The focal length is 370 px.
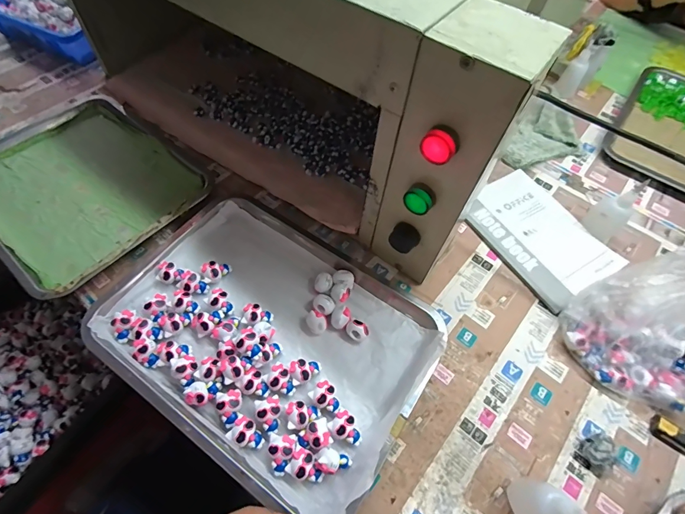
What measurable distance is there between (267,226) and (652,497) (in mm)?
506

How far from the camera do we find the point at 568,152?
1.992 feet

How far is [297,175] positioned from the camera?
0.533 meters

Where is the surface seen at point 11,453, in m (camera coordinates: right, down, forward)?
(-0.451, 0.267, 0.484)

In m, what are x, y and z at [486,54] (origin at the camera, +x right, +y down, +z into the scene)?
(0.094, -0.133, 0.248)

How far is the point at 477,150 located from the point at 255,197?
327 millimetres

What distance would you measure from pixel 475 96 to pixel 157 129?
0.509m

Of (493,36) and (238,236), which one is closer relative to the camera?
(493,36)

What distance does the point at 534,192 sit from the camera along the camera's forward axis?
0.557 meters

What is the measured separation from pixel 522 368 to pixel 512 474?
0.366 ft

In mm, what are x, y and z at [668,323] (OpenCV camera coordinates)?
(356, 73, 417)

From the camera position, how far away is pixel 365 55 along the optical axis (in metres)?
0.296

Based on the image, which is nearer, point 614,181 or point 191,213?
point 191,213

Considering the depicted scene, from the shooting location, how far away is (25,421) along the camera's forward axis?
503 mm

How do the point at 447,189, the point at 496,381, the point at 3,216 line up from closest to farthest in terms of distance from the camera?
the point at 447,189 → the point at 496,381 → the point at 3,216

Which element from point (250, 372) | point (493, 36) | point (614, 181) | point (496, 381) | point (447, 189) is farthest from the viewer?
point (614, 181)

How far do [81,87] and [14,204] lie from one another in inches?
11.63

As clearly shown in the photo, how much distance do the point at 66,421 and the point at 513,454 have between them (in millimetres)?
575

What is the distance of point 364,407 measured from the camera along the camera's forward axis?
38.6 centimetres

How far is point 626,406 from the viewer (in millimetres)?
416

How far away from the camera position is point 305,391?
385mm

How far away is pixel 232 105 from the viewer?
0.599 m

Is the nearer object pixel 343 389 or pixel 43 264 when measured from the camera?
pixel 343 389
